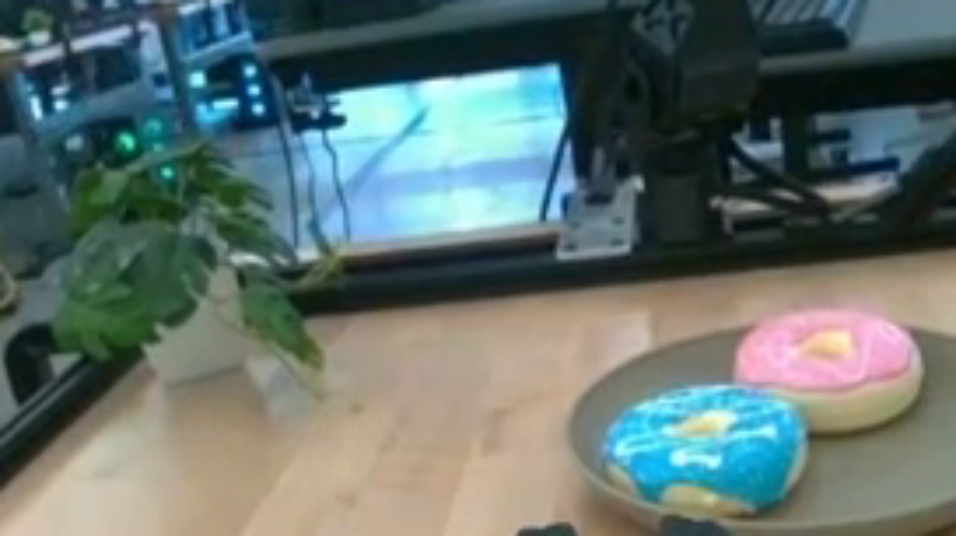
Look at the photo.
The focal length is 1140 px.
Query: width of the pink donut at (835,359)?
(A) 35.2 centimeters
(B) 74.7 centimeters
(C) 16.6 centimeters
(D) 7.8 centimeters
Result: (D)
Query: The blue mini donut at (705,450) is how far from the camera?
(A) 90.8 centimeters
(B) 44.1 centimeters
Result: (B)
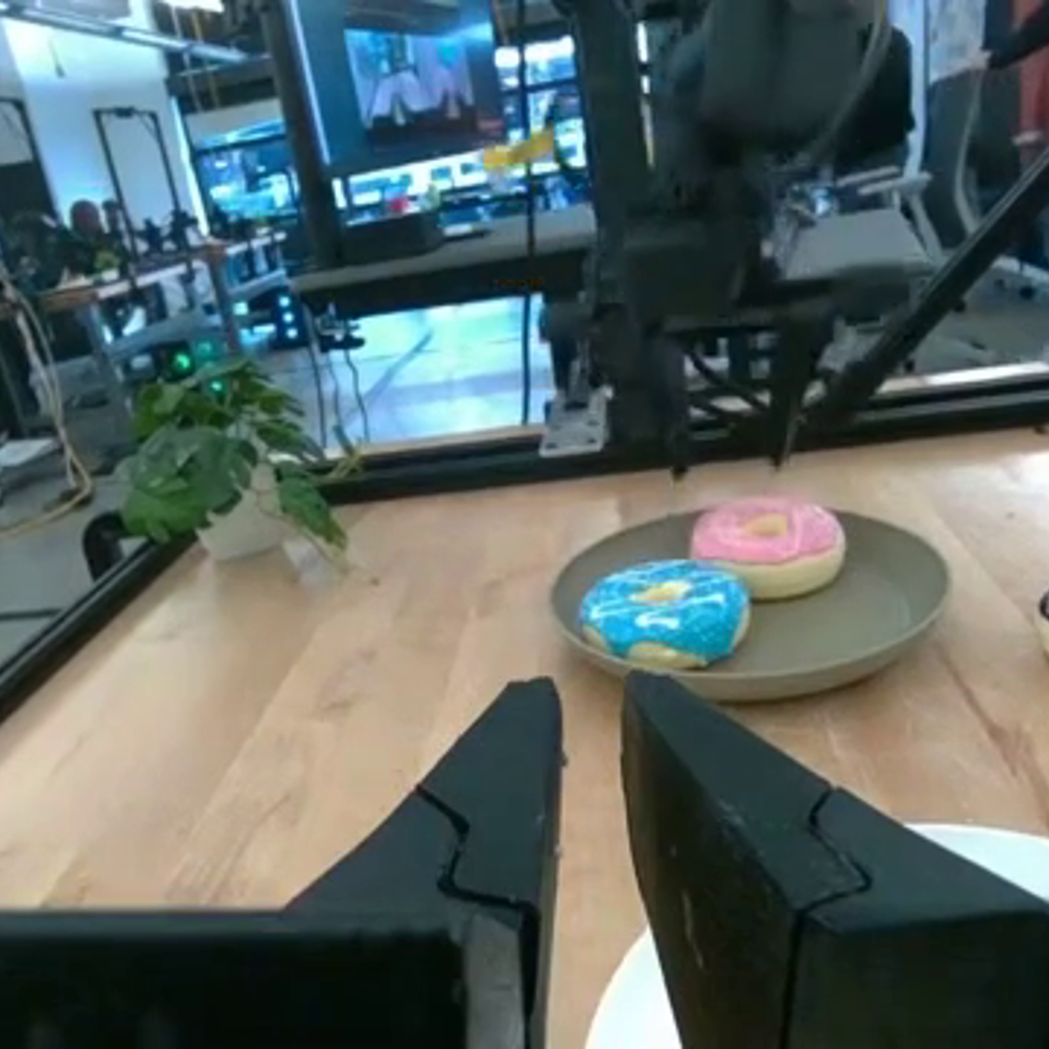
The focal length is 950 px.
Query: width of the pink-white mini donut at (770,537)?
(A) 7.7 centimeters
(B) 30.5 centimeters
(C) 15.3 centimeters
Result: (A)
Query: The blue mini donut at (668,610) is how far from the camera?
(A) 97.1 centimeters
(B) 20.2 centimeters
(C) 44.3 centimeters
Result: (C)
